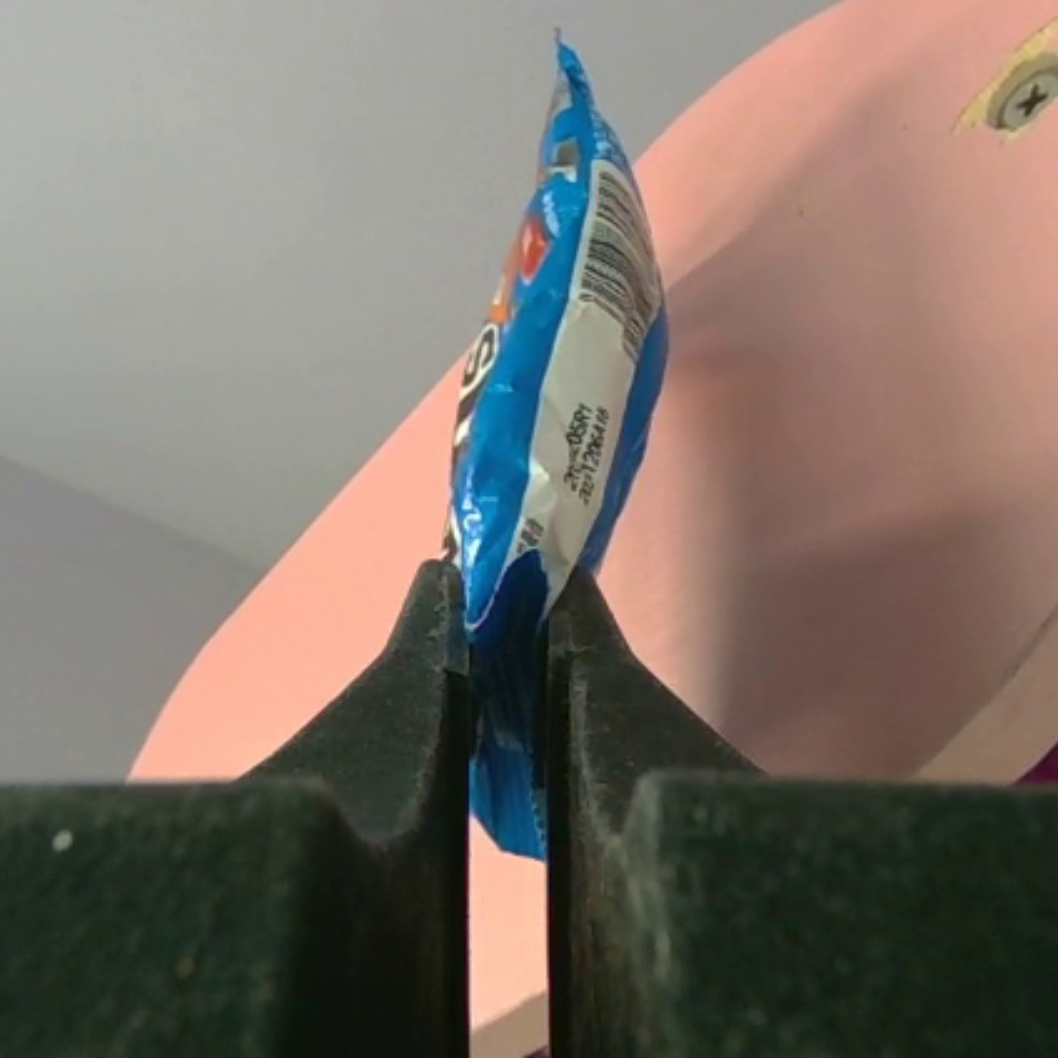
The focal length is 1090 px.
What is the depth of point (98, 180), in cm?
50.0
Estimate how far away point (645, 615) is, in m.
0.189
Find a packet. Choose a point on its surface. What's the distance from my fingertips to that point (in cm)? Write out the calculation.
Where the fingertips would meet: pixel (512, 587), depth ≈ 15.0 cm
Packet: pixel (567, 358), depth ≈ 13.3 cm
Forward = object depth - fingertip depth = 13.3 - 15.0 = -1.7 cm
Right of the fingertips ≈ 0.7 cm
Down from the fingertips ≈ -3.0 cm
Distance = √(forward² + right² + down²) = √((-1.7)² + 0.7² + (-3.0)²) = 3.5 cm
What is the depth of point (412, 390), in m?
0.592
